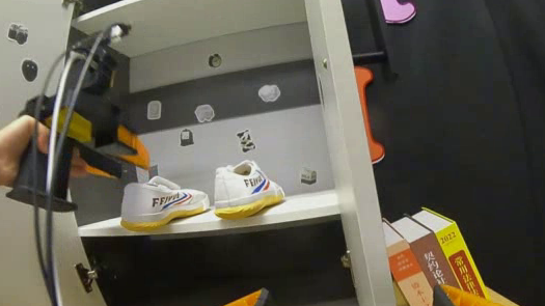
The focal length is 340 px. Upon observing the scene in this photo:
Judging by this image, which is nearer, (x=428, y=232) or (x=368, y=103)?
(x=428, y=232)

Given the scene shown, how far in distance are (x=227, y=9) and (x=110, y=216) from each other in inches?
21.91

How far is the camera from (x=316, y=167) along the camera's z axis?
74.1 cm

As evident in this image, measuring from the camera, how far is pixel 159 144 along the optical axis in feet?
2.583

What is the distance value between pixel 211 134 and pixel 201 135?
0.94 inches

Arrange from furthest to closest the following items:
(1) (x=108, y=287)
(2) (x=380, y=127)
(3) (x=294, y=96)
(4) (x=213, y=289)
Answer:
(2) (x=380, y=127) → (3) (x=294, y=96) → (4) (x=213, y=289) → (1) (x=108, y=287)

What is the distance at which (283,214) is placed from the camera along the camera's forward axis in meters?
0.462

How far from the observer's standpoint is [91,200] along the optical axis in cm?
59.8

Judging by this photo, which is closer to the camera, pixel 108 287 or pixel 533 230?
pixel 108 287

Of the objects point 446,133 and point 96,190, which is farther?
point 446,133

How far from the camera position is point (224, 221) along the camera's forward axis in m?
0.471

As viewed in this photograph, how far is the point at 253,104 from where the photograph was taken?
30.08 inches

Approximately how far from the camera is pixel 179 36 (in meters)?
0.742

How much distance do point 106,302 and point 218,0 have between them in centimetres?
70.2

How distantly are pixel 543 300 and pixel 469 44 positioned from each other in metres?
0.981

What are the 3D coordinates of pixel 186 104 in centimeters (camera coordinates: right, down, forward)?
(-21.3, -13.0, 78.3)

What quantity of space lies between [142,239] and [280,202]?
1.308 feet

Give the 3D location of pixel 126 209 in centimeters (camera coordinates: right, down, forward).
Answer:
(-23.7, 10.1, 48.7)

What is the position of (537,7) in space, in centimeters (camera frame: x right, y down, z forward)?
(76.1, -49.7, 65.7)

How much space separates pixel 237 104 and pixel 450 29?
2.312 ft

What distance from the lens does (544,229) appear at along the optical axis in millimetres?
716

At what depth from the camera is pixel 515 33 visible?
0.766m

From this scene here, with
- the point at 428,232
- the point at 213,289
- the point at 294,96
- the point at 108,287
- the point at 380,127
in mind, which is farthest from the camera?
the point at 380,127
